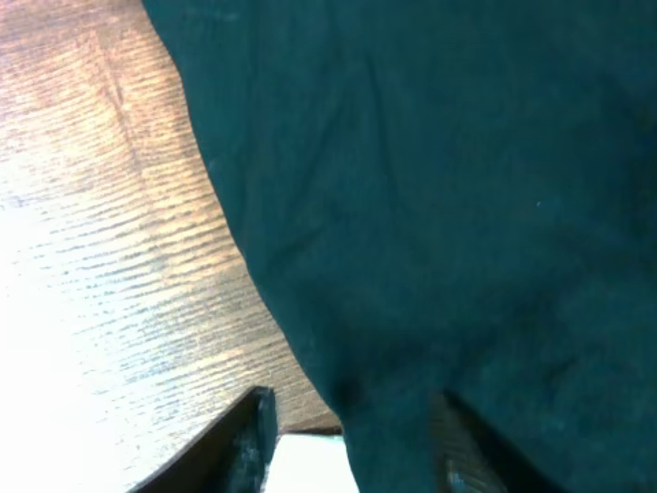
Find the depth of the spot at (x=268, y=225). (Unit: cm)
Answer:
15.4 cm.
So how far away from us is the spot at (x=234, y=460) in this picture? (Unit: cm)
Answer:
6.6 cm.
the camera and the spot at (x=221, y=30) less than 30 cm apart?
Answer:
Yep.
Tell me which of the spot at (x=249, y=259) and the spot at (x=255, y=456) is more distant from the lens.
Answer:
The spot at (x=249, y=259).
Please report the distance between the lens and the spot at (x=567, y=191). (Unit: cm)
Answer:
15.2 cm.
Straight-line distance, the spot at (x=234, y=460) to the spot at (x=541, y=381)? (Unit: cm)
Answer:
11.8 cm.
